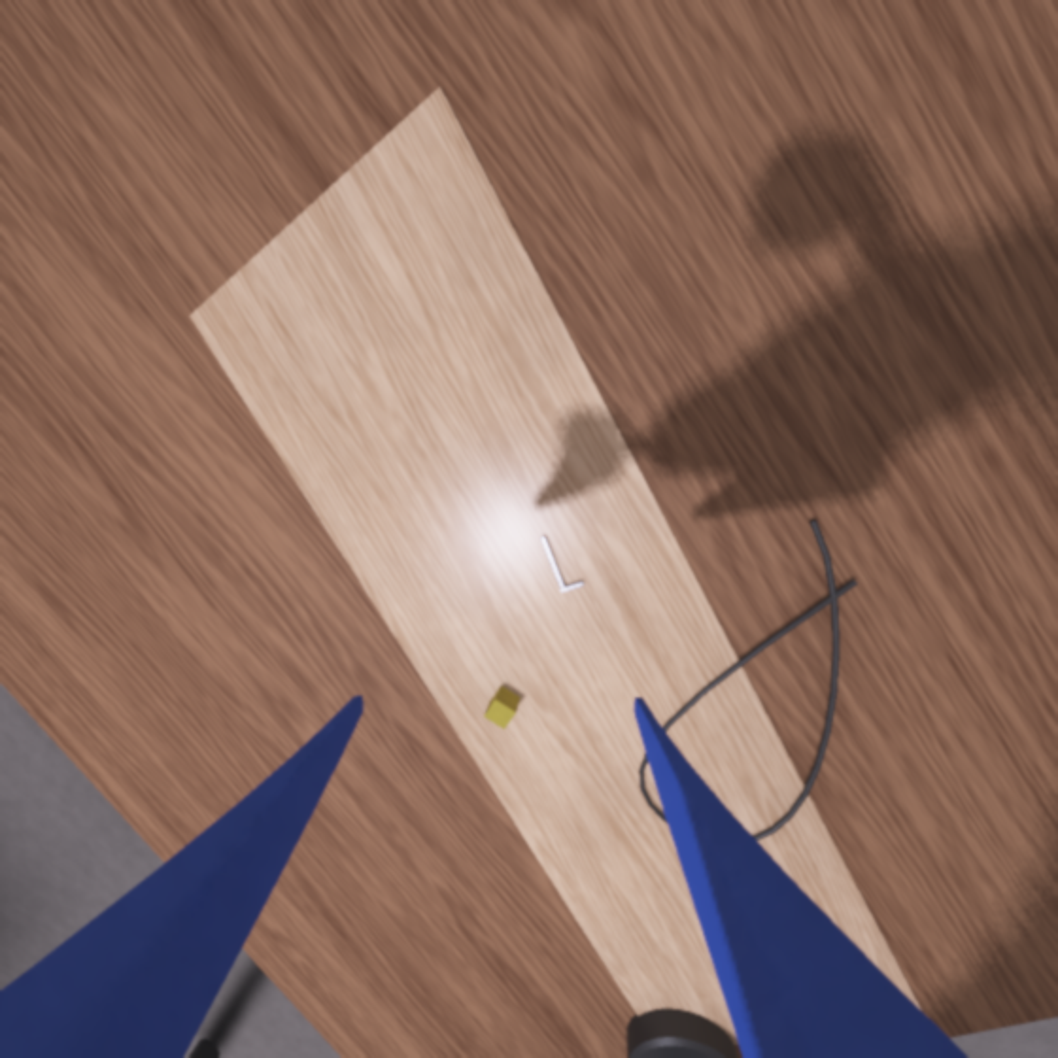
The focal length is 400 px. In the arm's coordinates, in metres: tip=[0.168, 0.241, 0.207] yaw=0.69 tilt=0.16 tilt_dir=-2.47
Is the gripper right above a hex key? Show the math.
Hex key: at (556, 569)
Where the gripper would land: (549, 564)
Offset right in the image ~ 0.004 m
Offset up in the image ~ -0.002 m
Image right, in the arm's axes = (cos(yaw), sin(yaw)) = (cos(0.69), sin(0.69)) = (0.771, 0.637)
Image up, in the arm's axes = (-sin(yaw), cos(yaw)) = (-0.637, 0.771)
Move = offset right * image right + offset up * image up = 0.004 * (0.771, 0.637) + (-0.002) * (-0.637, 0.771) = (0.004, 0.001) m
Target = tip + move = (0.168, 0.241) + (0.004, 0.001) = (0.172, 0.242) m
Distance to move = sqrt(0.004**2 + 0.001**2) = 0.004 m
Lined up (within 0.02 m)? 0.004 < 0.02, so yes
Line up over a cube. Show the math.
Cube: at (503, 707)
Where the gripper would land: (549, 564)
Offset right in the image ~ -0.030 m
Offset up in the image ~ -0.099 m
Image right, in the arm's axes = (cos(yaw), sin(yaw)) = (cos(0.69), sin(0.69)) = (0.771, 0.637)
Image up, in the arm's axes = (-sin(yaw), cos(yaw)) = (-0.637, 0.771)
Move = offset right * image right + offset up * image up = -0.030 * (0.771, 0.637) + (-0.099) * (-0.637, 0.771) = (0.040, -0.095) m
Target = tip + move = (0.168, 0.241) + (0.040, -0.095) = (0.208, 0.146) m
Distance to move = sqrt(0.040**2 + (-0.095)**2) = 0.103 m
Lined up before moving (within 0.02 m)? 0.103 >= 0.02, so no
